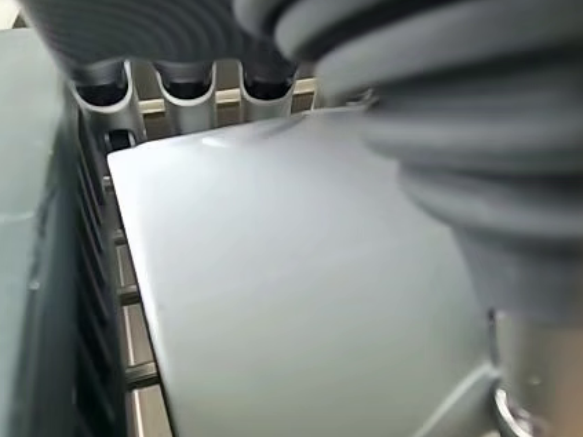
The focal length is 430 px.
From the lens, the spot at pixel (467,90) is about 5.7 cm away.
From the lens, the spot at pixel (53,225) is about 6.9 cm away.
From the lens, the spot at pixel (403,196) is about 8.6 cm away.
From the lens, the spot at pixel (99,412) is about 6.6 cm away.
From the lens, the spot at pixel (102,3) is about 7.1 cm away.
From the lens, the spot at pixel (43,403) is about 4.8 cm away.
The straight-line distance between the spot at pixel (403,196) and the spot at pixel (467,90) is 3.2 cm.
